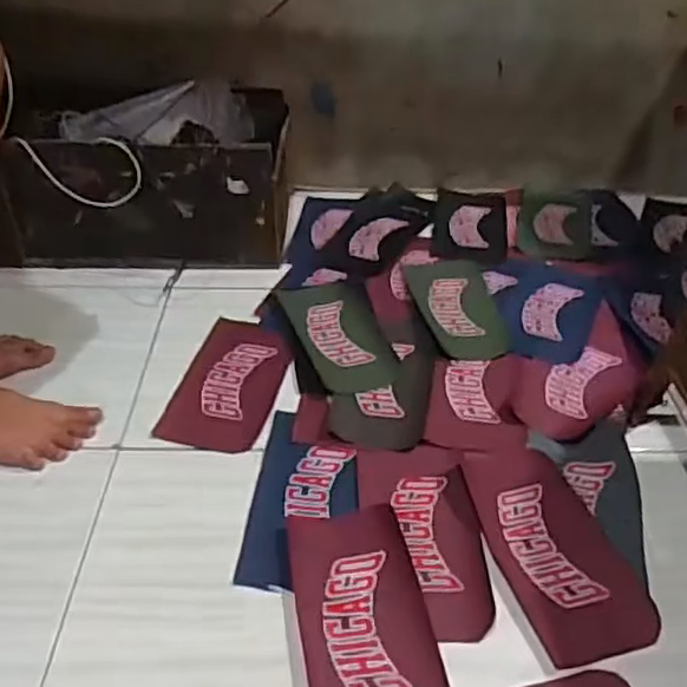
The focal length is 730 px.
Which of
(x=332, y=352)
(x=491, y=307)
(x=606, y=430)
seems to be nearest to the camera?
(x=606, y=430)

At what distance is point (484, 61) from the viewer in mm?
1469

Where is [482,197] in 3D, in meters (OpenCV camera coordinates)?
(0.307, -0.323, 1.614)

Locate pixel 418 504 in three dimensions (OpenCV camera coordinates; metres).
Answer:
(0.094, 0.203, 0.919)

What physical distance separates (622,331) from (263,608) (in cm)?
74.5

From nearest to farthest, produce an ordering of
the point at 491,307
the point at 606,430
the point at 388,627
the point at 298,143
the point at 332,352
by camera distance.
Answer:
the point at 388,627, the point at 606,430, the point at 332,352, the point at 491,307, the point at 298,143

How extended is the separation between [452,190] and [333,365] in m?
0.707

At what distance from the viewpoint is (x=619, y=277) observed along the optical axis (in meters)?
1.362

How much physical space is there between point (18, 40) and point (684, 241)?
135.3 centimetres

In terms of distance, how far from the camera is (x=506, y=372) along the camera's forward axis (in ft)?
3.723

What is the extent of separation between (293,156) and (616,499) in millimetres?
1029

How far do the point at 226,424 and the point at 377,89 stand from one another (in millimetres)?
832

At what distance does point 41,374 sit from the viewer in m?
1.085

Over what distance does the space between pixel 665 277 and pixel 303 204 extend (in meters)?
0.741

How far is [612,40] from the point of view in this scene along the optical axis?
1458mm

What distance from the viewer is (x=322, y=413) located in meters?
1.051

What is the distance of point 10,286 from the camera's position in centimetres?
128.4

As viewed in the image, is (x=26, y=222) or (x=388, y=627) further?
(x=26, y=222)

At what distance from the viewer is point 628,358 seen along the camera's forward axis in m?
1.130

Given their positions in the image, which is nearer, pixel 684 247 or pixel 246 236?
pixel 246 236

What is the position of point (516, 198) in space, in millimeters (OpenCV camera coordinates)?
(378, -316, 1596)

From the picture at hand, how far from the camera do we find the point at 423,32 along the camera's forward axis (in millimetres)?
1427
